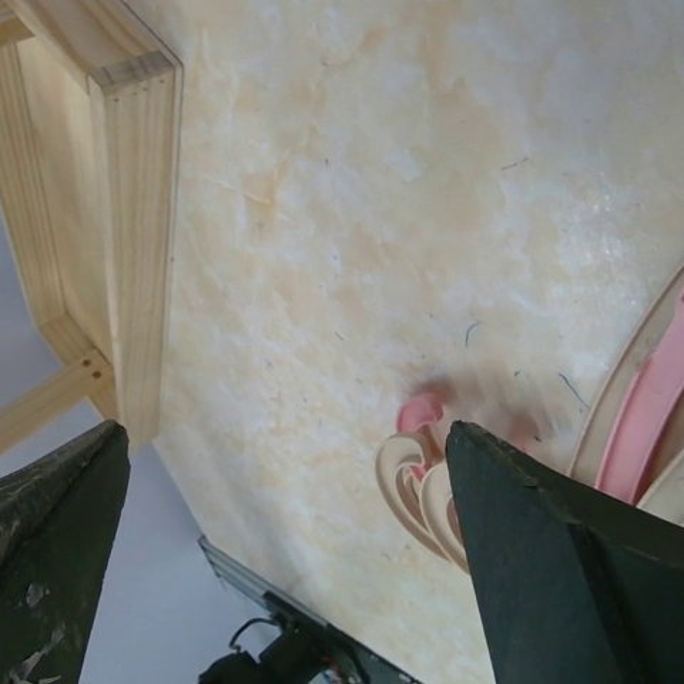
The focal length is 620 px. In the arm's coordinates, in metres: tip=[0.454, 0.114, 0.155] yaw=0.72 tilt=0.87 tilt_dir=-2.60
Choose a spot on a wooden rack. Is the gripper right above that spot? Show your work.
Wooden rack: pixel (70, 71)
Where the gripper would land: (587, 236)
Error right in the image ≈ -0.283 m
Error up in the image ≈ -0.003 m
Image right, in the arm's axes = (cos(yaw), sin(yaw)) = (cos(0.72), sin(0.72)) = (0.752, 0.659)
Image up, in the arm's axes = (-sin(yaw), cos(yaw)) = (-0.659, 0.752)
Move = error right × image right + error up × image up = -0.283 × (0.752, 0.659) + (-0.003) × (-0.659, 0.752) = (-0.211, -0.189) m
New position = tip + move = (0.454, 0.114) + (-0.211, -0.189) = (0.243, -0.075) m
Length of the move = √((-0.211)² + (-0.189)²) = 0.283 m
Lined up (within 0.02 m)? 0.283 ≥ 0.02, so no
